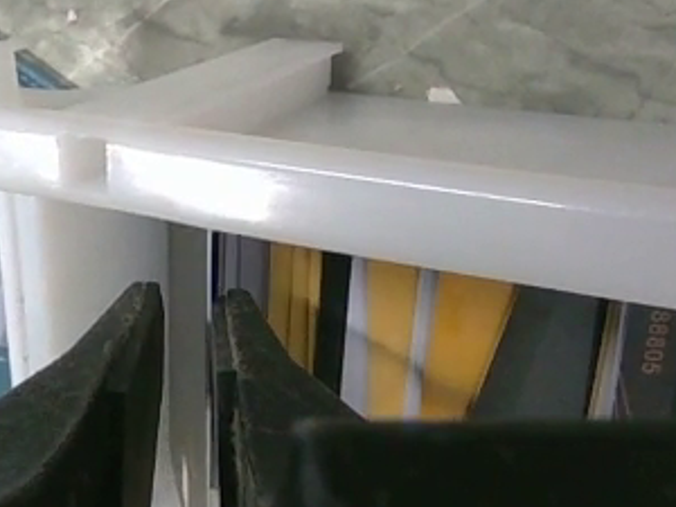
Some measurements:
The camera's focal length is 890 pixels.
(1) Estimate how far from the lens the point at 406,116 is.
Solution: Roughly 6.1 in
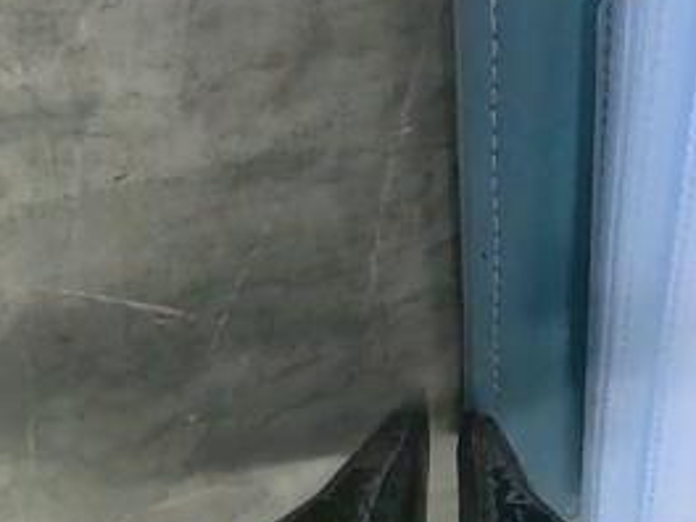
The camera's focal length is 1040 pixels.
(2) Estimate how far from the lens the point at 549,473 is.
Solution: Roughly 6.0 in
